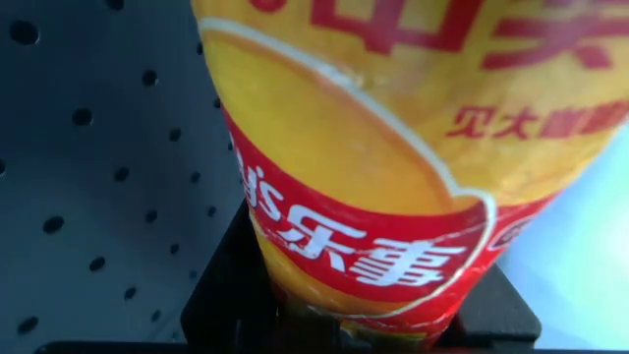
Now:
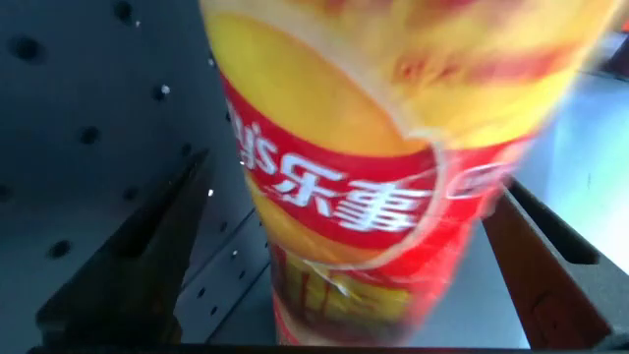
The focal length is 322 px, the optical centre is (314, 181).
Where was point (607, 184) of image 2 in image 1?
[579, 194]
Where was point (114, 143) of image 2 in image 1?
[137, 179]
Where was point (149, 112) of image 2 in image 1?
[166, 152]
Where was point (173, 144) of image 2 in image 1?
[184, 175]
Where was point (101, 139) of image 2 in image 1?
[128, 177]
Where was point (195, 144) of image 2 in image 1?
[202, 173]
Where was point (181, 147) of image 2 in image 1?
[191, 177]
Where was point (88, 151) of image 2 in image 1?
[118, 189]
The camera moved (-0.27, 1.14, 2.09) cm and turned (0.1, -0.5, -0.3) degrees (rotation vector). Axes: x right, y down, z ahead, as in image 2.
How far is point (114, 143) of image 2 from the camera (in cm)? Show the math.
Same point in image 1: (137, 179)
Lens distortion: small
Corrected for the turn = (137, 179) rotated by (-0.1, 0.5, 0.3) degrees = (141, 179)
Parallax in y = 179 - 143 = 36 px
Pixels from centre = 179 - 181 = -2 px
Depth = (focal length · move down - pixels from centre · move ahead) / parallax = (322 · 1.14 - (-2) · 2.09) / 36 = (367.08 - (-4.18)) / 36 = 371.26 / 36 = 10.3 cm
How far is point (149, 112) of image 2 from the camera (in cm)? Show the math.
Same point in image 1: (166, 152)
Lens distortion: small
Corrected for the turn = (166, 152) rotated by (-0.1, 0.5, 0.3) degrees = (170, 152)
Parallax in y = 152 - 112 = 40 px
Pixels from centre = 152 - 181 = -29 px
Depth = (focal length · move down - pixels from centre · move ahead) / parallax = (322 · 1.14 - (-29) · 2.09) / 40 = (367.08 - (-60.61)) / 40 = 427.69 / 40 = 10.7 cm
